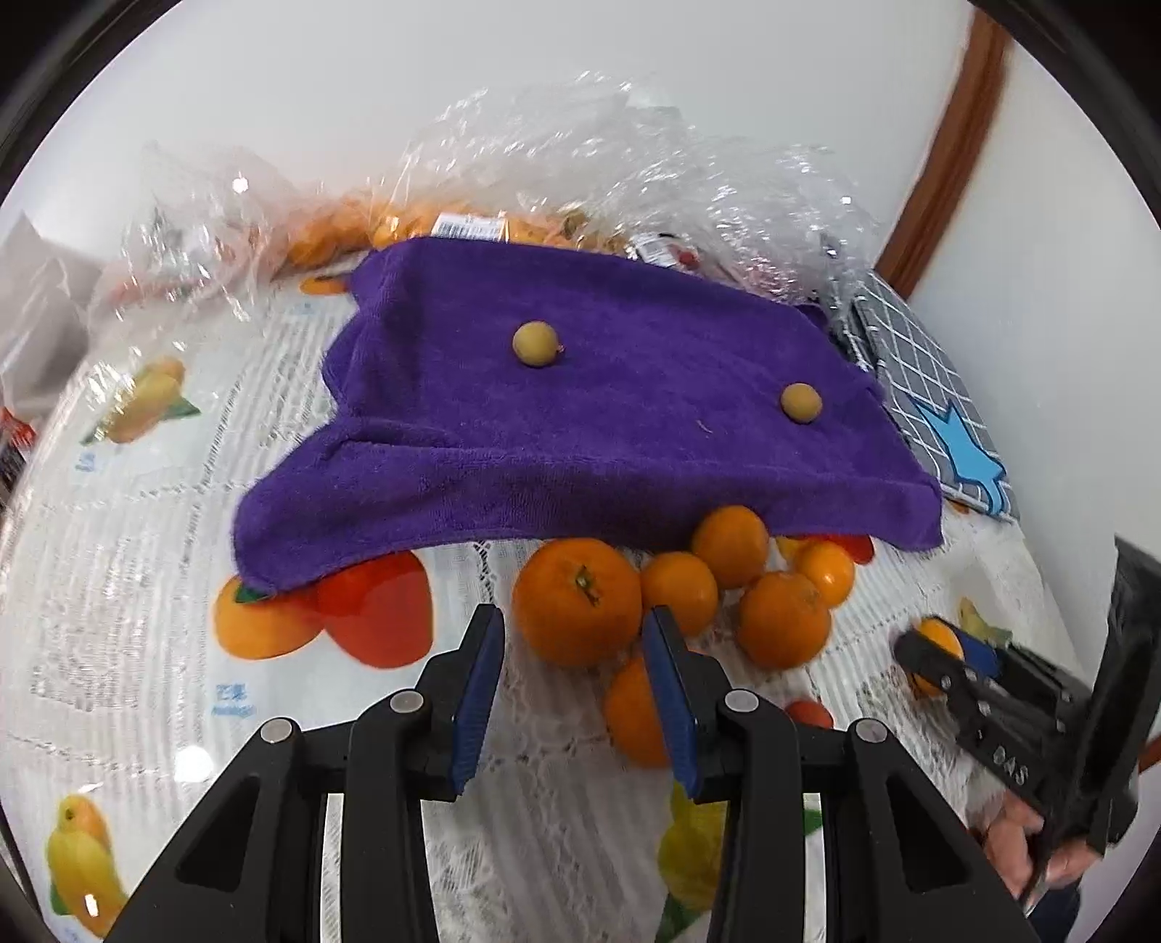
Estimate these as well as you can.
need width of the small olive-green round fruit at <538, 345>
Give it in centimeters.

Just about 2.3 centimeters.

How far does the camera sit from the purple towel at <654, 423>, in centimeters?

22.7 centimeters.

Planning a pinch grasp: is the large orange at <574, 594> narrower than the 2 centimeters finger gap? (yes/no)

no

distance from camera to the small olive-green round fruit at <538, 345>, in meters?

Somewhere near 0.221 meters.

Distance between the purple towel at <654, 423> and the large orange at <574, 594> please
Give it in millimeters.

About 128 millimeters.

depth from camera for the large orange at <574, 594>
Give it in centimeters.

That's 12.7 centimeters.

